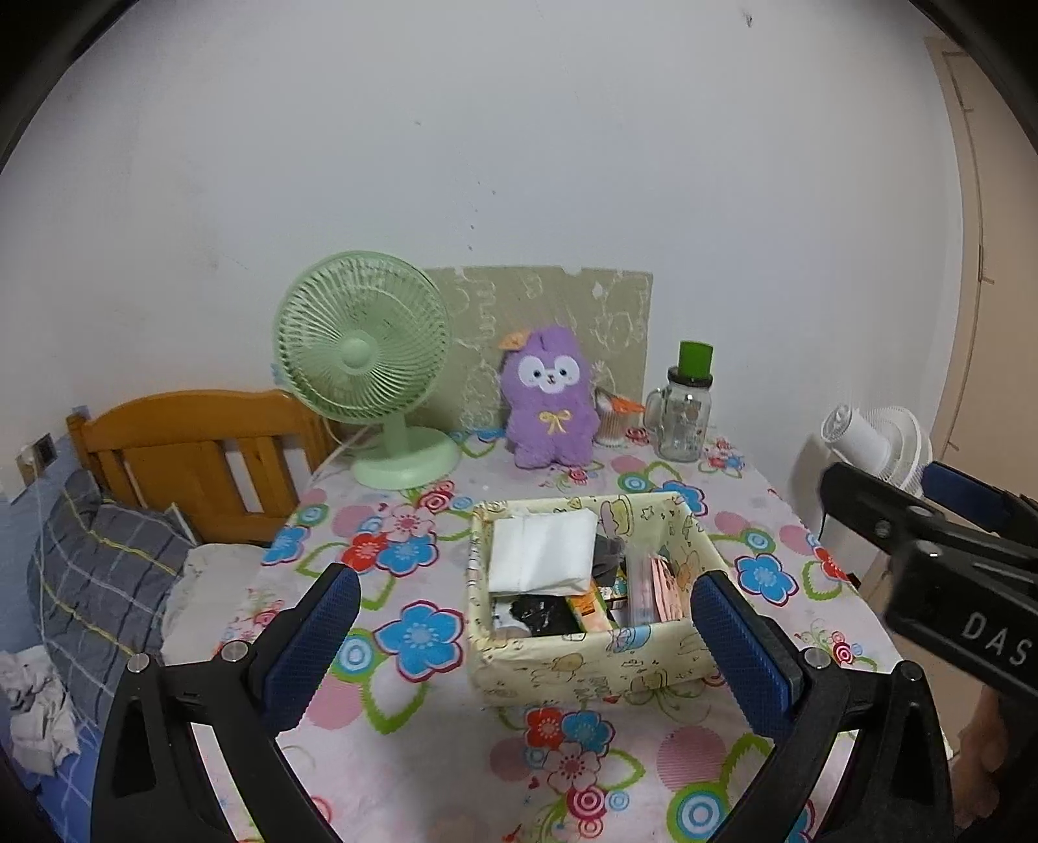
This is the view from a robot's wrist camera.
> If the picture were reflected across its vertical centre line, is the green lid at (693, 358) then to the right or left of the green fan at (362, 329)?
left
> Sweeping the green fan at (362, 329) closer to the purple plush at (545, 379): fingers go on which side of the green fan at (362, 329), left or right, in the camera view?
left
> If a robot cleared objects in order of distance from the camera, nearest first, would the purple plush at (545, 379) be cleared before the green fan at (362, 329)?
no
